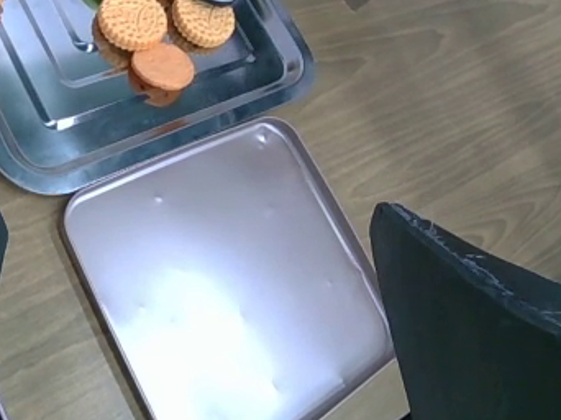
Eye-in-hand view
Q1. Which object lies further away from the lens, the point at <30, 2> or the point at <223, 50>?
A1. point at <223, 50>

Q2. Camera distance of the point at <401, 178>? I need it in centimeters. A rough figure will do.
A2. 51

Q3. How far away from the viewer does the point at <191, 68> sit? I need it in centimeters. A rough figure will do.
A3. 42

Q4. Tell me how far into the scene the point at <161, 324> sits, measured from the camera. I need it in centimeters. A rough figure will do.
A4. 37

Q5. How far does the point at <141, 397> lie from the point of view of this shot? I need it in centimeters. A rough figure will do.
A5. 35

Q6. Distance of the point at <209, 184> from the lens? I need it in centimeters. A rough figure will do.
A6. 42

